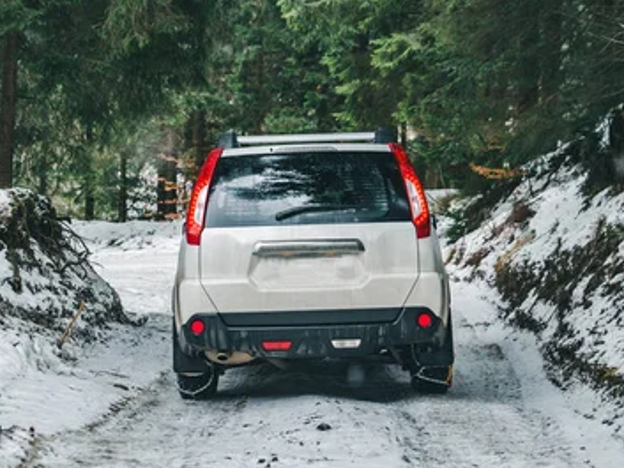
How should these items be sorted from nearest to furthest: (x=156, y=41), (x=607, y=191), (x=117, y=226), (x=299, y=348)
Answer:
(x=299, y=348) < (x=607, y=191) < (x=156, y=41) < (x=117, y=226)

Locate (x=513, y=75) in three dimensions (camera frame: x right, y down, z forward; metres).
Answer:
(3.66, -2.89, 15.64)

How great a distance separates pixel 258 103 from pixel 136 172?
28.5 feet

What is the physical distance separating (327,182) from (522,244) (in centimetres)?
761

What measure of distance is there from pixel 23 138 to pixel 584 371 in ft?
45.4

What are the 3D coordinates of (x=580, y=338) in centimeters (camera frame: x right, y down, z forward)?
(244, 94, 794)

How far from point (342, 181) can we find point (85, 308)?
160 inches

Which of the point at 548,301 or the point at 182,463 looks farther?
the point at 548,301

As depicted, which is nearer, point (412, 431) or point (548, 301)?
point (412, 431)

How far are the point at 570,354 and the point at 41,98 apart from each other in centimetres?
1183

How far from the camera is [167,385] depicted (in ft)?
24.1

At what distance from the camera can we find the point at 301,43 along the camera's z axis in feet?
84.5

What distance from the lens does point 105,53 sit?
12.3 metres

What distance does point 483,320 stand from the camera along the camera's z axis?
36.9ft

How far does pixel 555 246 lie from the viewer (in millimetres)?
11246

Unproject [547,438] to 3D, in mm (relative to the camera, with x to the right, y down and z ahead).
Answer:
(1505, 1310, 5636)

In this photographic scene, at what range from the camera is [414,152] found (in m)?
26.1

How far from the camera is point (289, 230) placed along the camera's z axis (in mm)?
6099

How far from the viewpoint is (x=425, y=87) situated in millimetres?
21968

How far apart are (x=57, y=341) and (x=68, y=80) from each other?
6221 mm

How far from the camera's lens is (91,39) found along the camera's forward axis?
1273 cm

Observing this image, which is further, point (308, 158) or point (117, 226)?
point (117, 226)

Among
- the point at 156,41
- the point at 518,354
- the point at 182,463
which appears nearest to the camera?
the point at 182,463
